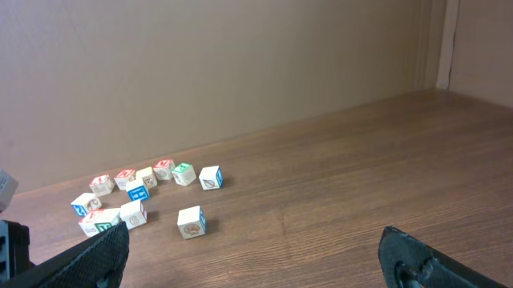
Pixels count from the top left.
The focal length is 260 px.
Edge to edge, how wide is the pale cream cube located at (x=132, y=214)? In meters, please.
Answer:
Approx. 0.035 meters.
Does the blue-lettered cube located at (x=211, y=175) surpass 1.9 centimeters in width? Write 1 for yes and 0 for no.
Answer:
1
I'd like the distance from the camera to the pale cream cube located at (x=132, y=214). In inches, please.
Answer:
Approx. 15.5 inches.
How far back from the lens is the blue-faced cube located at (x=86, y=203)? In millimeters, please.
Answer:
Approx. 454 millimeters.
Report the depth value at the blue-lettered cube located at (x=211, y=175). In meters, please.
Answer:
Approx. 0.444 meters.
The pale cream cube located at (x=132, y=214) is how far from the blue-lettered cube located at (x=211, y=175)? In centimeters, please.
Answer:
Approx. 13.4 centimeters.
